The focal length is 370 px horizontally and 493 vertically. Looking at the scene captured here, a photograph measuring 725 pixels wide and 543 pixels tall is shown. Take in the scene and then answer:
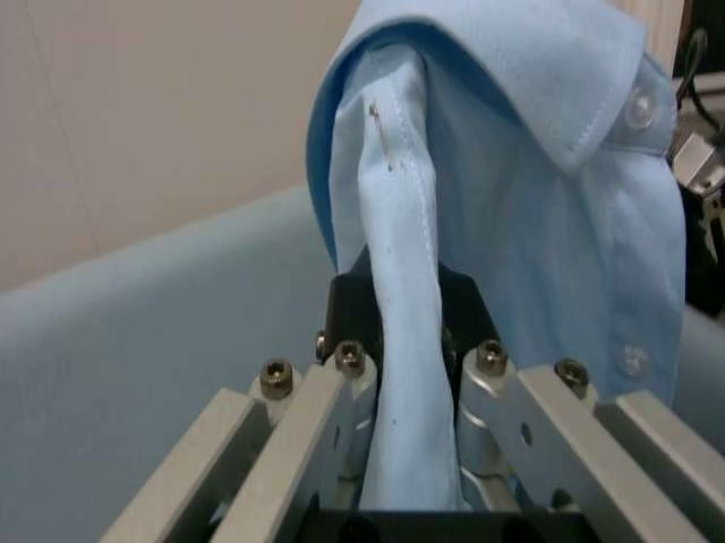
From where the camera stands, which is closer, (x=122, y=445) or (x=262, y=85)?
(x=122, y=445)

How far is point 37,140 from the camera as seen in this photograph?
50.9 cm

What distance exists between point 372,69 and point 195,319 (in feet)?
1.571

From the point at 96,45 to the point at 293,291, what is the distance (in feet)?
1.314

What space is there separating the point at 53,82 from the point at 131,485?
1.430 ft

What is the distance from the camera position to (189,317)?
52.7cm

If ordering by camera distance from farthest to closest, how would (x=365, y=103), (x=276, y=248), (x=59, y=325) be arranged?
(x=276, y=248), (x=59, y=325), (x=365, y=103)

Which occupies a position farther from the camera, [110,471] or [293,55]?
[293,55]

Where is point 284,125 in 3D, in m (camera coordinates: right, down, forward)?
(-0.150, -0.228, 0.748)

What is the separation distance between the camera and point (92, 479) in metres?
0.465

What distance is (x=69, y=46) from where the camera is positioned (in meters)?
0.515

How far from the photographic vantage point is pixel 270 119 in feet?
2.389

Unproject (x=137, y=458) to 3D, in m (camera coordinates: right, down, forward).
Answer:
(-0.302, 0.190, 0.499)

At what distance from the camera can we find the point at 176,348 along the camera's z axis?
0.519 m

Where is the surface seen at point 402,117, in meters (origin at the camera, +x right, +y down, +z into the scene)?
(0.014, -0.038, 0.118)

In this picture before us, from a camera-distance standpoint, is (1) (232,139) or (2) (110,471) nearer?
(2) (110,471)

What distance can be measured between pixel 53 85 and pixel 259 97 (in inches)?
12.31

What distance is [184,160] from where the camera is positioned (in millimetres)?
631

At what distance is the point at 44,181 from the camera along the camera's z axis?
0.518 meters

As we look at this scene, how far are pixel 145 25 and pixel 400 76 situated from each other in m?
0.610

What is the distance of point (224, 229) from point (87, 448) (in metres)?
0.274

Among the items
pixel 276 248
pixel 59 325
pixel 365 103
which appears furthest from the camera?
pixel 276 248

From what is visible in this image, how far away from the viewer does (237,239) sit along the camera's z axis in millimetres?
565
